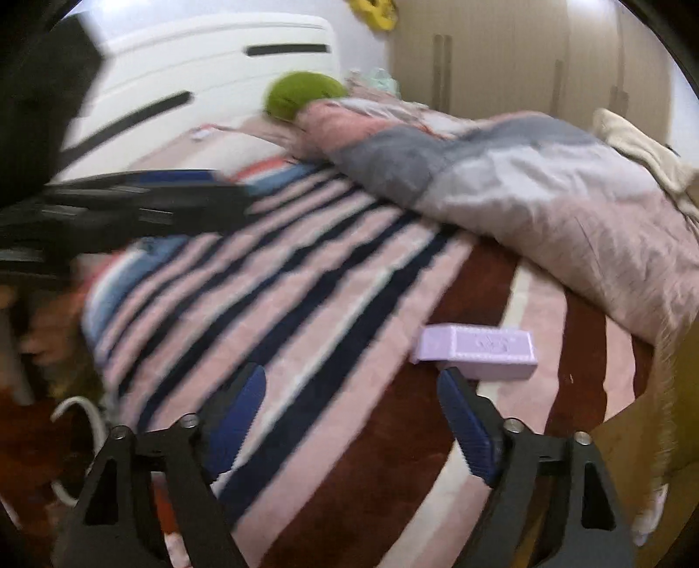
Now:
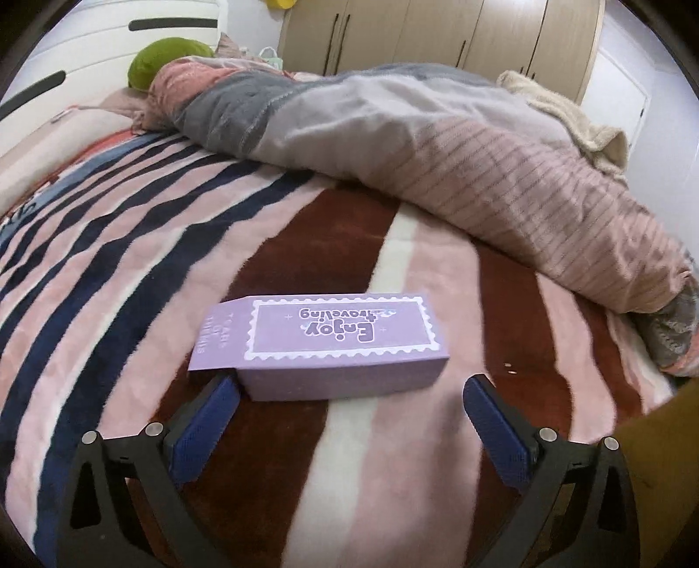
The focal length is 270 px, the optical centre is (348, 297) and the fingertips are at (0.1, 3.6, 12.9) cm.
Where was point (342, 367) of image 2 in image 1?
[492, 363]
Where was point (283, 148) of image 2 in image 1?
[442, 210]
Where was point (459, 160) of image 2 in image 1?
[562, 234]
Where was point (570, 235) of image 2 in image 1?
[633, 290]
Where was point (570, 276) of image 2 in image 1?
[631, 321]
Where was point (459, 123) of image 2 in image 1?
[564, 203]
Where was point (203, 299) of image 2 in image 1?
[412, 320]
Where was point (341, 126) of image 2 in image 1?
[486, 202]
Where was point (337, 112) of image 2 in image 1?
[481, 188]
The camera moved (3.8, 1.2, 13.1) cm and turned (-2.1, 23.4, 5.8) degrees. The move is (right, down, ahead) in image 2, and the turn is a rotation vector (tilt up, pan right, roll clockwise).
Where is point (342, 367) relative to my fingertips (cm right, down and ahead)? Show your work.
Match in image 1: (492, 363)
Lens distortion: too large to triangulate
Depth by eye ~ 9.8 cm
Right of the camera = (x - centre x) * depth / focal length = (342 - 348) * 9.8 / 270 = -0.2 cm
Down from the camera = (y - centre y) * depth / focal length = (367 - 297) * 9.8 / 270 = 2.5 cm
Offset = (right, down, depth) - fingertips = (-0.2, 2.5, 9.8) - (0.1, 3.6, 12.9) = (-0.3, -1.1, -3.1) cm
Would closing now pinch that exact spot? no
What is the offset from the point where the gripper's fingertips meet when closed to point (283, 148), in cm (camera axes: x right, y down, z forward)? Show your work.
Match in image 1: (442, 210)
Lens distortion: too large to triangulate
Depth by eye ~ 25.2 cm
Right of the camera ~ -7.0 cm
Down from the camera ~ -16.0 cm
Offset = (right, down, depth) - fingertips = (-7.0, -16.0, 25.2) - (0.1, 3.6, 12.9) = (-7.1, -19.6, 12.3) cm
Would closing now pinch that exact spot? no
